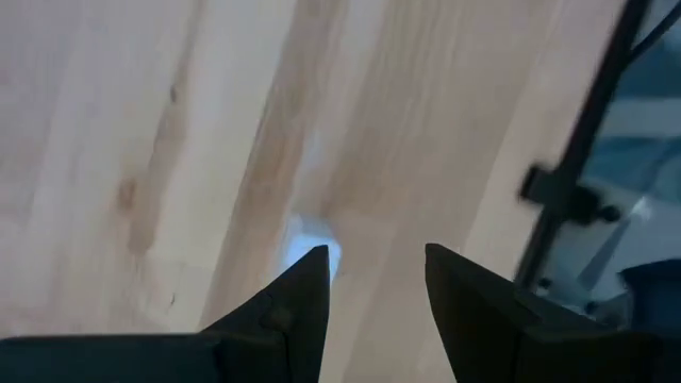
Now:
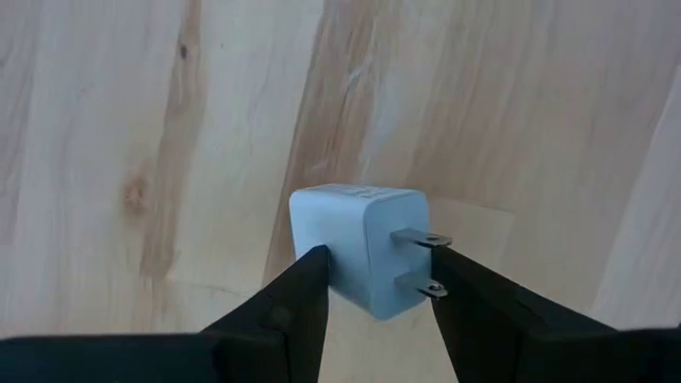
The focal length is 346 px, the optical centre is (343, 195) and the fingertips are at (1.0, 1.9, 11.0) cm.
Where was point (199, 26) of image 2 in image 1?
[187, 80]
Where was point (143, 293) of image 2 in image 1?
[127, 266]
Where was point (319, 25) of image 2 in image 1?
[271, 88]
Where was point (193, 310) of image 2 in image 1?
[165, 280]
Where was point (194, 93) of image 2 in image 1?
[179, 126]
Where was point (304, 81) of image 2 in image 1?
[258, 124]
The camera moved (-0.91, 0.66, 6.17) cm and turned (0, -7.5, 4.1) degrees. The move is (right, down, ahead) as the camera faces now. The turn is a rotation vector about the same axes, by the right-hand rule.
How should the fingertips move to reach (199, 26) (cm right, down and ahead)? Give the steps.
In image 1: (187, 80)
Lens distortion: small
With the camera's turn undone = (187, 80) rotated by (0, 7.5, -4.1) degrees = (231, 95)
Parallax in y = 95 - 26 = 69 px
Pixels from centre = 95 - 195 = -100 px
Depth = (focal length × move down - pixels from centre × move ahead) / parallax = (346 × 0.66 - (-100) × 6.17) / 69 = (228.36 - (-617)) / 69 = 845.36 / 69 = 12.3 cm
Right of the camera = (x - centre x) × depth / focal length = (199 - 343) × 12.3 / 346 = -5.1 cm
Down from the camera = (y - centre y) × depth / focal length = (26 - 195) × 12.3 / 346 = -6.0 cm
Offset = (right, down, depth) - fingertips = (-5.1, -6.0, 12.3) - (1.0, 1.9, 11.0) = (-6.1, -7.9, 1.3) cm
Between the fingers? no
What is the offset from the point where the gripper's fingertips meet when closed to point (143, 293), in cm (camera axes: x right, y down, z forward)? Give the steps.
In image 1: (127, 266)
Lens distortion: small
With the camera's turn undone = (127, 266) rotated by (0, 7.5, -4.1) degrees = (191, 274)
Parallax in x = 191 - 143 = 48 px
Pixels from centre = 191 - 343 = -152 px
Depth = (focal length × move right - pixels from centre × move ahead) / parallax = (346 × (-0.91) - (-152) × 6.17) / 48 = (-314.86 - (-937.84)) / 48 = 622.98 / 48 = 13.0 cm
Right of the camera = (x - centre x) × depth / focal length = (143 - 343) × 13.0 / 346 = -7.5 cm
Down from the camera = (y - centre y) × depth / focal length = (293 - 195) × 13.0 / 346 = 3.7 cm
Offset = (right, down, depth) - fingertips = (-7.5, 3.7, 13.0) - (1.0, 1.9, 11.0) = (-8.5, 1.8, 2.0) cm
Between the fingers? no
